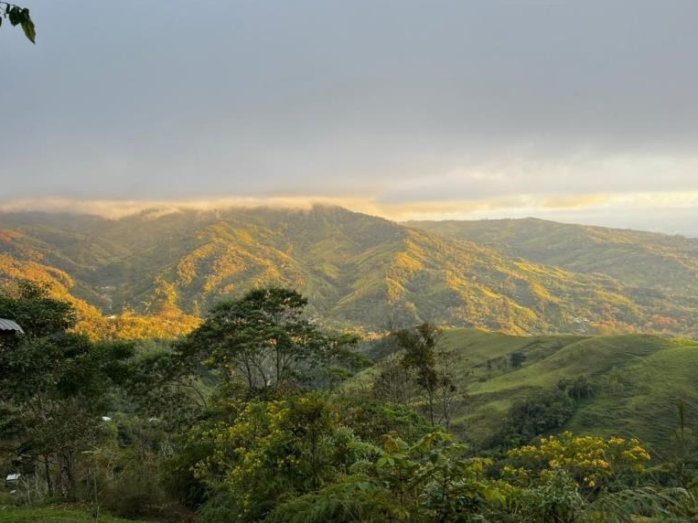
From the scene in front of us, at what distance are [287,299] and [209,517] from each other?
1862cm

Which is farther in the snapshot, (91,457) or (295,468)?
(91,457)

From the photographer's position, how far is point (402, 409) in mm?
13533

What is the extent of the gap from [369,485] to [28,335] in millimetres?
21227

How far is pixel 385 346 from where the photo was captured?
40096 mm

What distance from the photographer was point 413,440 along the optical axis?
1184 cm

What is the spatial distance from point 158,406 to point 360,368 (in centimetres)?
1204

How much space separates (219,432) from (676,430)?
7388mm

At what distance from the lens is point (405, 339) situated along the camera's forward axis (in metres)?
26.5

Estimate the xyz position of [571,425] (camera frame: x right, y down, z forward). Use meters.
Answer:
(38.25, 28.32, 78.34)

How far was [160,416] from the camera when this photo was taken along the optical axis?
29.1m

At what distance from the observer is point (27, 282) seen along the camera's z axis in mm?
23266

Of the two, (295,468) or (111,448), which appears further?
(111,448)

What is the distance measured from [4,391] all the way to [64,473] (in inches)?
211

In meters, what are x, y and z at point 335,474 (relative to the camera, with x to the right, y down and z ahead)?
(-0.20, 3.10, 6.64)

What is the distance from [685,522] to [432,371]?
80.3 feet

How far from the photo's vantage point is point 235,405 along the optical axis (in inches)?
418

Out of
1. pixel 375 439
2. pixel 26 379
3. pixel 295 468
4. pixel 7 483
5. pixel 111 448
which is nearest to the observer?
pixel 295 468

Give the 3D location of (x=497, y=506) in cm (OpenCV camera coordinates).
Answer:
(139, 231, 429)

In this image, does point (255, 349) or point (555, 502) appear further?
point (255, 349)

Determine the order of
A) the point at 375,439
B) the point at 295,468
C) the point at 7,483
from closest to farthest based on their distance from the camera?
the point at 295,468 → the point at 375,439 → the point at 7,483

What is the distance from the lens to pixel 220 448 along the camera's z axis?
27.3ft

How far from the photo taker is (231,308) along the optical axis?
81.0ft
